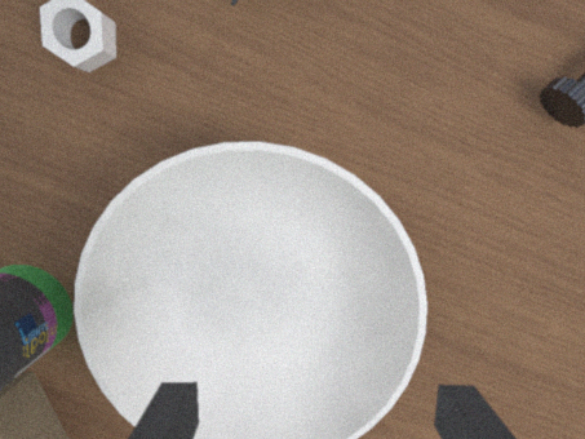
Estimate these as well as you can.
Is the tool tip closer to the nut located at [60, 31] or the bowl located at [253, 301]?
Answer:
bowl
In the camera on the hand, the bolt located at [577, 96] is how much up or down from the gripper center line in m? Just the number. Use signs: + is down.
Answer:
-0.105
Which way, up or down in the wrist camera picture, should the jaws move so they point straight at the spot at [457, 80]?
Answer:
up
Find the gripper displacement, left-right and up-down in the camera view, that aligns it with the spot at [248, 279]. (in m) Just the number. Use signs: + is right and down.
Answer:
(-0.031, -0.018)
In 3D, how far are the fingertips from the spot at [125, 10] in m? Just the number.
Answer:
0.187
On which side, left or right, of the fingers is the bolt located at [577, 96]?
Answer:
right
